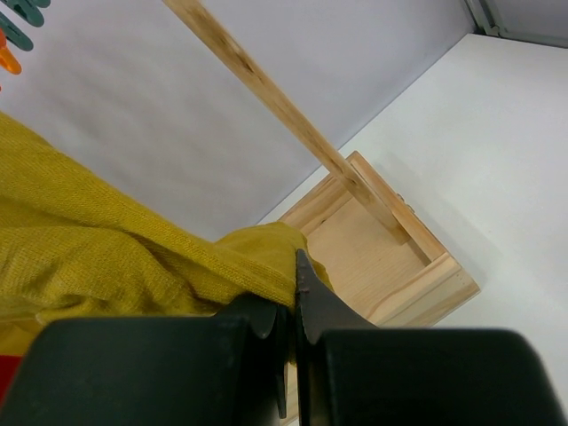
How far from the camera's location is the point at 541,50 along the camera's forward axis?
415mm

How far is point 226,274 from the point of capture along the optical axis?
94 mm

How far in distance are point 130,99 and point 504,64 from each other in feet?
1.73

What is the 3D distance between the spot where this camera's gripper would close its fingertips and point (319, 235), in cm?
34.9

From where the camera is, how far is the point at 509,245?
1.013 feet

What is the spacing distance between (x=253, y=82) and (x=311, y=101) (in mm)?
340

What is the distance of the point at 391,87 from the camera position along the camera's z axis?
59.5 cm

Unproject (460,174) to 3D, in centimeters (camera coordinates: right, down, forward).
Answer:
(19.5, -4.5, 39.3)

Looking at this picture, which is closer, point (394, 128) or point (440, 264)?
point (440, 264)

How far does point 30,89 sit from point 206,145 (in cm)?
25.7

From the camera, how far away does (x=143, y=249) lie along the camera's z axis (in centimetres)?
9.9

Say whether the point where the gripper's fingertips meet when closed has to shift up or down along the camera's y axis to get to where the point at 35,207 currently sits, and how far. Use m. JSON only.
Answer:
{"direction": "up", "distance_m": 0.021}

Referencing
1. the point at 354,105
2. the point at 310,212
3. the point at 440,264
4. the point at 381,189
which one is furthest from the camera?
the point at 354,105

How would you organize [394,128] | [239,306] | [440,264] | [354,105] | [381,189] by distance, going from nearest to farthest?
[239,306] → [440,264] → [381,189] → [394,128] → [354,105]

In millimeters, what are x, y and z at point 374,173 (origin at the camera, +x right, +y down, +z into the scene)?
(103, -48, 412)

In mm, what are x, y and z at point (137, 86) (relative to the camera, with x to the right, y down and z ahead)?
(-227, -191, 517)

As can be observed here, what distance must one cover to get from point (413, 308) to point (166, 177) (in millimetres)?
465

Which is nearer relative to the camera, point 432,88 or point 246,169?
point 432,88

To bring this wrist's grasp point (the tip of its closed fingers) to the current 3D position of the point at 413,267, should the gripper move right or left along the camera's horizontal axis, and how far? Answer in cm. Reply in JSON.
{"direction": "right", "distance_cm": 12.9}

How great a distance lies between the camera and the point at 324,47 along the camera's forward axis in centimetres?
54.2

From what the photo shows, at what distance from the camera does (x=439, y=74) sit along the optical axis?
0.53 metres

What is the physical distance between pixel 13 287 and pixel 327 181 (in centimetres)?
41.1

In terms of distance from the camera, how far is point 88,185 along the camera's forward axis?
0.318 ft

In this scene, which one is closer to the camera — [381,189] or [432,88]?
[381,189]

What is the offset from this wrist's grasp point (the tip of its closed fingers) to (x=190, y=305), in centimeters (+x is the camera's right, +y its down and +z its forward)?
(-3.0, 0.8, -4.8)

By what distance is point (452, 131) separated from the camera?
0.44m

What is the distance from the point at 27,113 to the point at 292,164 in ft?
1.37
